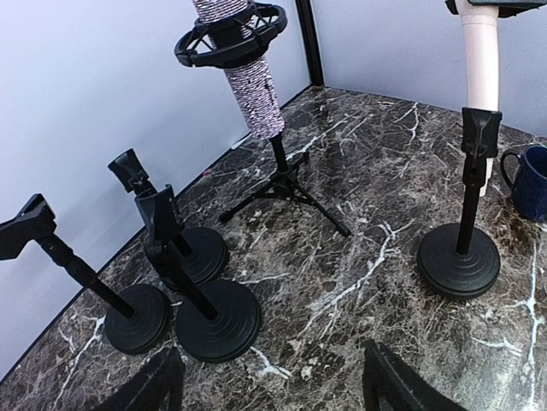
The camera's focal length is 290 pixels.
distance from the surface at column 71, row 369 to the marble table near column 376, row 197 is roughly fifty-four centimetres
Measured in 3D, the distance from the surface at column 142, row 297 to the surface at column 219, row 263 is twelve centimetres.
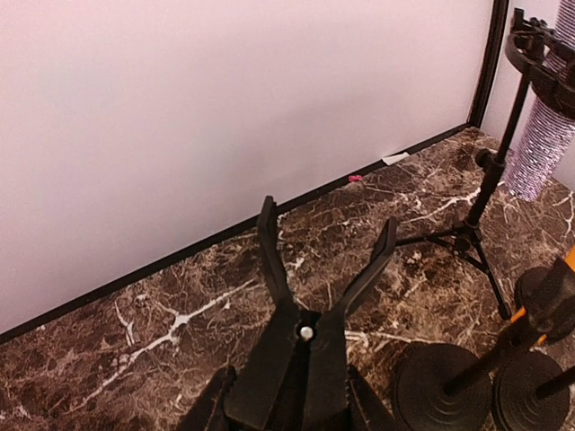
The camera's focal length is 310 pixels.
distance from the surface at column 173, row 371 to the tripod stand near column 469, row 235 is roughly thirty-seven centimetres
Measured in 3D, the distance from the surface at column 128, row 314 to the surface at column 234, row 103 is twenty-nine centimetres.
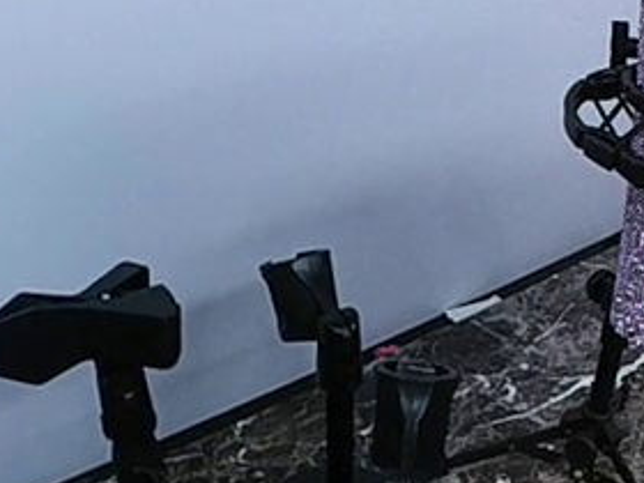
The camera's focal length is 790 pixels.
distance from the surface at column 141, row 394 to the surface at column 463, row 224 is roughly forty-five centimetres
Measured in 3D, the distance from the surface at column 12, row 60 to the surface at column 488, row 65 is forty-one centimetres.
